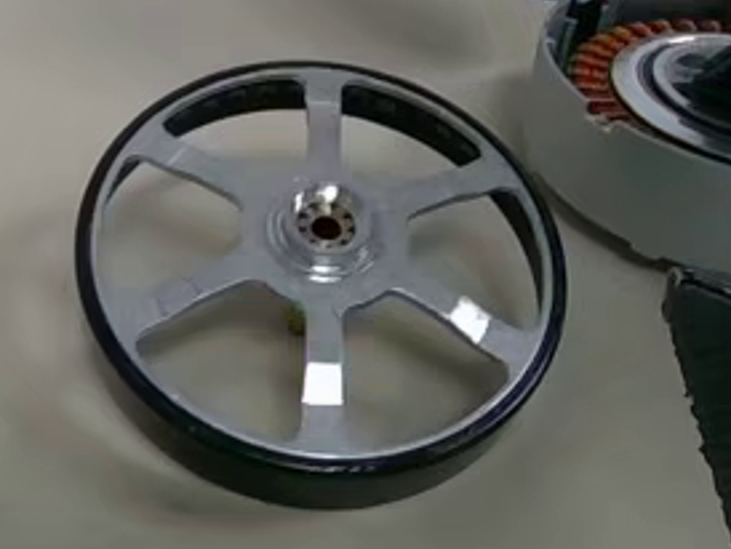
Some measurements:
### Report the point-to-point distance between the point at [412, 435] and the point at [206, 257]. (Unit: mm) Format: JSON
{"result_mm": 56}

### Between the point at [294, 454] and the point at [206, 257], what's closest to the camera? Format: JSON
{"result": "point at [294, 454]"}

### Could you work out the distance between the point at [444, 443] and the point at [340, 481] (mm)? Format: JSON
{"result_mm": 17}

